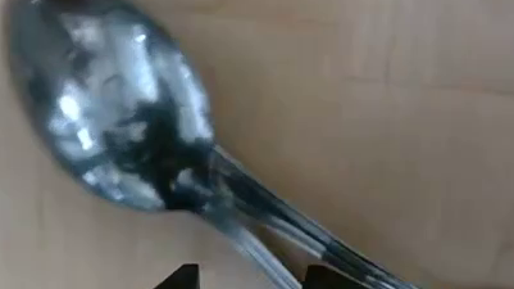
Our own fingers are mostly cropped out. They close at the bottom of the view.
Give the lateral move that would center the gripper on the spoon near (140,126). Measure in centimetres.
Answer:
left 2.8
